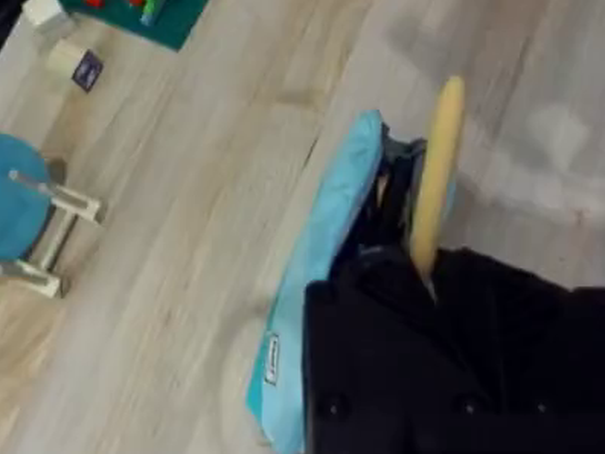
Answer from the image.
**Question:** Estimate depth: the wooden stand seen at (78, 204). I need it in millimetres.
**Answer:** 450 millimetres or so.

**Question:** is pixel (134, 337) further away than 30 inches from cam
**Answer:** No

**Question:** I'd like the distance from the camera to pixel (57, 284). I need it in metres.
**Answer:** 0.438 metres, roughly.

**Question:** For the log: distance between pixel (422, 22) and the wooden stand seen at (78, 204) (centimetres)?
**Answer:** About 32.5 centimetres.

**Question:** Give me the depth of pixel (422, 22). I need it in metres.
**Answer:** Around 0.469 metres.

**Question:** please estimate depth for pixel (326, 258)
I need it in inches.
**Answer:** Approximately 13.6 inches.

